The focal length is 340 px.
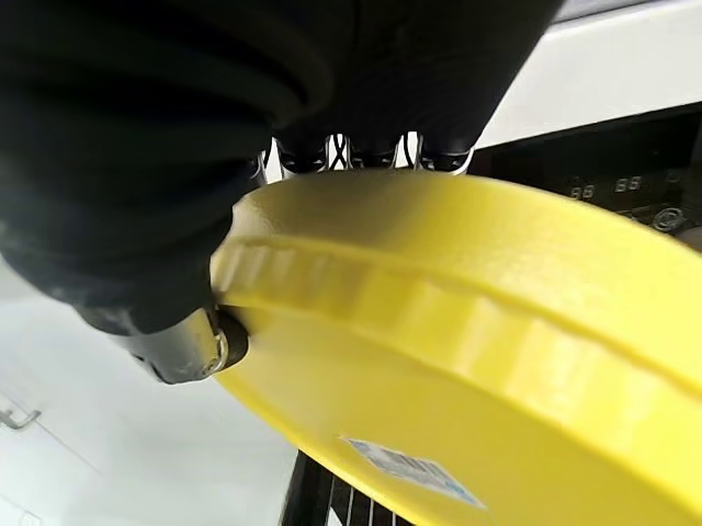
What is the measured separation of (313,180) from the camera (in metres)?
0.087

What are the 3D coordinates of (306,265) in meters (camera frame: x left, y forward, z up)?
(0.006, 0.079, 0.004)

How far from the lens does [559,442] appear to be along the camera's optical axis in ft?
0.205

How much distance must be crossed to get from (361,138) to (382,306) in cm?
4.6

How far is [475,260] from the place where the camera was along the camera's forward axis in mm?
61

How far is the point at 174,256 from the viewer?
0.208 feet

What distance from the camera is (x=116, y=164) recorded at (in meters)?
0.047

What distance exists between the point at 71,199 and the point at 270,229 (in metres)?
0.044

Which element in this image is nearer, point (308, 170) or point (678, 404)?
point (678, 404)

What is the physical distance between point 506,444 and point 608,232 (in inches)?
1.89

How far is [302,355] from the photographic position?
0.096 metres

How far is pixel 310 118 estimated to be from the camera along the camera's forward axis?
0.077 metres

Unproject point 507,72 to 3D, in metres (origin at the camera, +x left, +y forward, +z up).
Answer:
(-0.033, 0.066, 0.040)

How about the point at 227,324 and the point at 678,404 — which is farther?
the point at 227,324

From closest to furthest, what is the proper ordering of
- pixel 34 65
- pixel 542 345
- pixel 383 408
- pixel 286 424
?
pixel 34 65 < pixel 542 345 < pixel 383 408 < pixel 286 424

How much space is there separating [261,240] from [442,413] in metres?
0.060

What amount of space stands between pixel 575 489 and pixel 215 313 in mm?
99

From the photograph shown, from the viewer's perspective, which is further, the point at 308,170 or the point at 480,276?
the point at 308,170

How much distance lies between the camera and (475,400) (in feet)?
0.208

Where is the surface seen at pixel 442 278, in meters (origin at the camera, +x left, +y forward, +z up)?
(-0.019, 0.062, 0.001)

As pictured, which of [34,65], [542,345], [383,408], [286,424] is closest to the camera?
[34,65]

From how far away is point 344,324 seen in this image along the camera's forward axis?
0.233 ft
